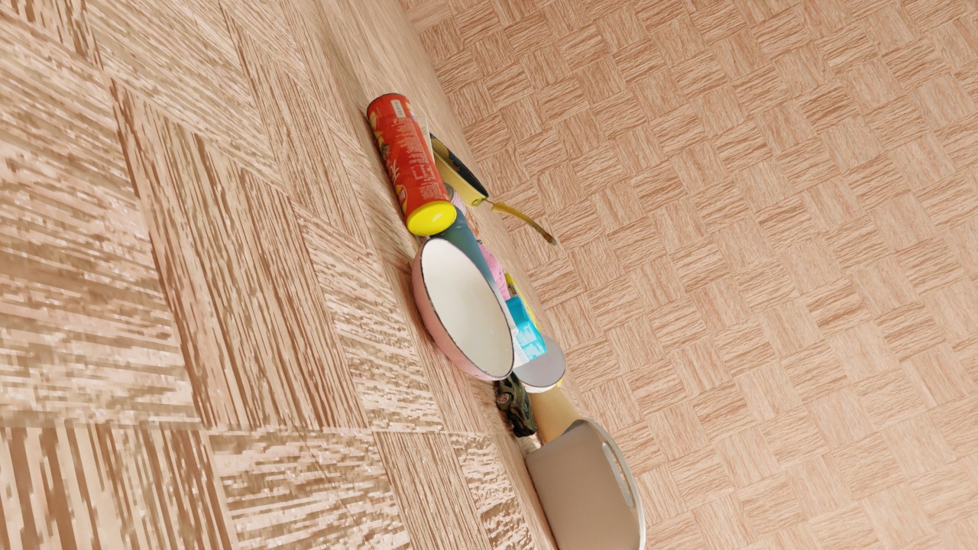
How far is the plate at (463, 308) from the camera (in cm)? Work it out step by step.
Endpoints: (418, 251), (509, 374)
True size ≈ 18.8 cm
Apparent size = √((509 - 418)² + (374 - 251)²) = 153 px
Focal length ≈ 700 px
Distance = focal length × true size / apparent size = 700 × 18.8 / 153 = 86.0 cm
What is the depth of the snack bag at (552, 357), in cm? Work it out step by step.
Endpoints: (516, 283), (527, 392)
True size ≈ 22.2 cm
Apparent size = √((527 - 516)² + (392 - 283)²) = 110 px
Distance = focal length × true size / apparent size = 700 × 22.2 / 110 = 141.3 cm
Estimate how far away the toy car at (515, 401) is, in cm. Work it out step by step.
Endpoints: (502, 379), (530, 436)
True size ≈ 9.5 cm
Apparent size = √((530 - 502)² + (436 - 379)²) = 64 px
Distance = focal length × true size / apparent size = 700 × 9.5 / 64 = 103.9 cm
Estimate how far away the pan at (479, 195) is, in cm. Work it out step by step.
Endpoints: (429, 134), (557, 244)
True size ≈ 32.4 cm
Apparent size = √((557 - 429)² + (244 - 134)²) = 169 px
Distance = focal length × true size / apparent size = 700 × 32.4 / 169 = 134.2 cm
